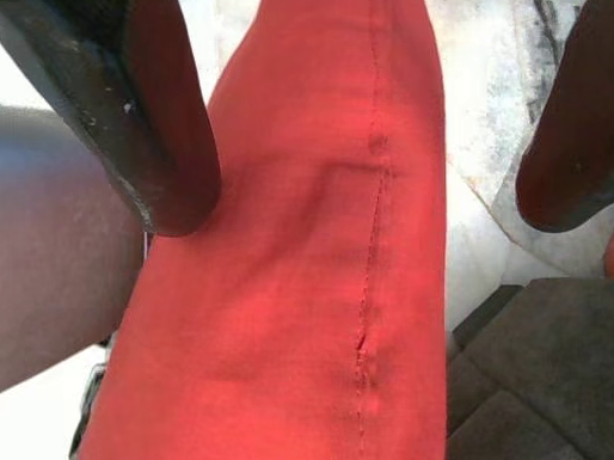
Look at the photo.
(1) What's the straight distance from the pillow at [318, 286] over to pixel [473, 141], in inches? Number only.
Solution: 27.9
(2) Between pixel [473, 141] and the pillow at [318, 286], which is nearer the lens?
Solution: pillow at [318, 286]
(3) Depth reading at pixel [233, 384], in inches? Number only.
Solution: 3.2
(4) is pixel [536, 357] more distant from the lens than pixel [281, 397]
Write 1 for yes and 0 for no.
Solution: 1
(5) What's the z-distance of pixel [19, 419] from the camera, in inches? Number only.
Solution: 26.6
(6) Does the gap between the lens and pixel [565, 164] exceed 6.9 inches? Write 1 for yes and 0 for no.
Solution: 0
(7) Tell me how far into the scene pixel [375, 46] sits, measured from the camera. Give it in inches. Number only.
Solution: 4.4
